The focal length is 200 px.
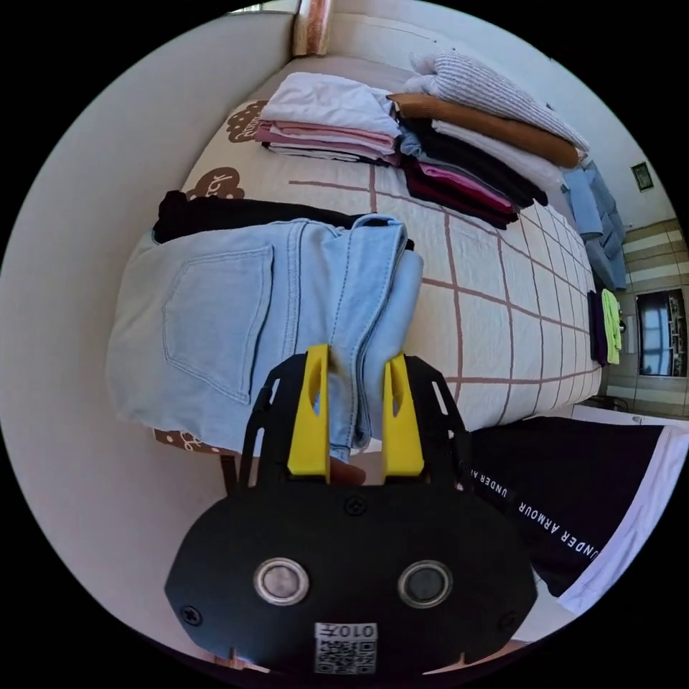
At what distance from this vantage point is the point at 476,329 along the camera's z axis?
0.454 meters

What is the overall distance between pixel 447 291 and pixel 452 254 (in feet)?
0.379

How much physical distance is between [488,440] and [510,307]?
392mm

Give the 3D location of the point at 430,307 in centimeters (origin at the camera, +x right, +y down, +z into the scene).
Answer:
(18.9, -9.8, 43.3)

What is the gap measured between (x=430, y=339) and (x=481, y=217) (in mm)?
459

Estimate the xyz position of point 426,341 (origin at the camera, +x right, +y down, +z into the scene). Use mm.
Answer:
(174, -21, 427)

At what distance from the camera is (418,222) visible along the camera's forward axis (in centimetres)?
44.3

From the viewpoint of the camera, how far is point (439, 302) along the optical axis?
1.436 ft

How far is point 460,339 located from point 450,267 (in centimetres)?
18.6

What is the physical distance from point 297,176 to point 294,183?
28 mm

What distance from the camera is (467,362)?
44.6 centimetres

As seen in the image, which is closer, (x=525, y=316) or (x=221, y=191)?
(x=221, y=191)

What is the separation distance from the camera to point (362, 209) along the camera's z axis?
16.42 inches

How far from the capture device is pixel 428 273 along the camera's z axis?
0.437 metres

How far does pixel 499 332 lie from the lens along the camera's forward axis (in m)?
0.469

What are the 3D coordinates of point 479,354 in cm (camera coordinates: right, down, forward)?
(33.5, 1.1, 45.3)

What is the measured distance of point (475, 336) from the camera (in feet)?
1.485

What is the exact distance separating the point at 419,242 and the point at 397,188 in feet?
0.608

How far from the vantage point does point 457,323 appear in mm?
444
